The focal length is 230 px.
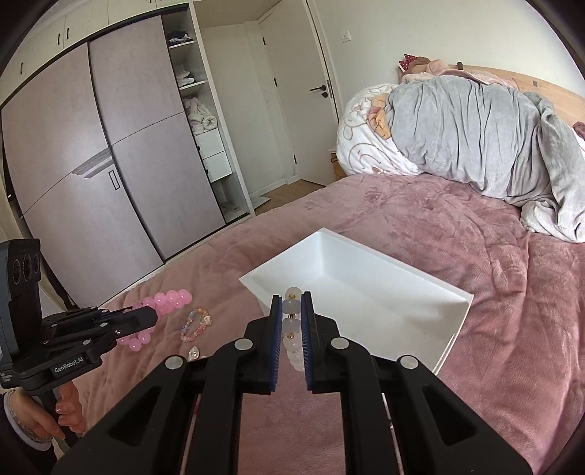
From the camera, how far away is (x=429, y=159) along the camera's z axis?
0.635 metres

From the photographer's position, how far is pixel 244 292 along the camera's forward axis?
1.436 ft

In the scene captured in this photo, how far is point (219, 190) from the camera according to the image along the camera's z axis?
6.769 ft

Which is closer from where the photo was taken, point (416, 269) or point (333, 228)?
point (416, 269)

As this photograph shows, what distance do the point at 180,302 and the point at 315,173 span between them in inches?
90.87

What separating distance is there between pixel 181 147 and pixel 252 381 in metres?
1.669

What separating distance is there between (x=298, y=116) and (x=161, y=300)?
2280 mm

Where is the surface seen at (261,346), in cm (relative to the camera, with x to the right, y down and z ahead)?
(-1.2, 4.0, 8.0)

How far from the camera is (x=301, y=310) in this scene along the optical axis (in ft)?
0.355

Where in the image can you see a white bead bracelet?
[292,329]

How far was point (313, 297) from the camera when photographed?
1.330 feet

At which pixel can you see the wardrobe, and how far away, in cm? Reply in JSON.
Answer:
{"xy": [109, 164], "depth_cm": 105.4}

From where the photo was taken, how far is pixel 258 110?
2.102m

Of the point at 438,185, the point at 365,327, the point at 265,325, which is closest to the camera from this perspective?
the point at 265,325

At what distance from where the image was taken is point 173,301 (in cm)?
18.0

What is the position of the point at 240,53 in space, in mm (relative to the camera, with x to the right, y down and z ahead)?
(-546, -1994, 1689)

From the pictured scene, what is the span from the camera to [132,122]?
1063 millimetres

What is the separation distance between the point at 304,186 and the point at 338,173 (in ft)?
3.062

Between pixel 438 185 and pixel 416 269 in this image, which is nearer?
pixel 416 269
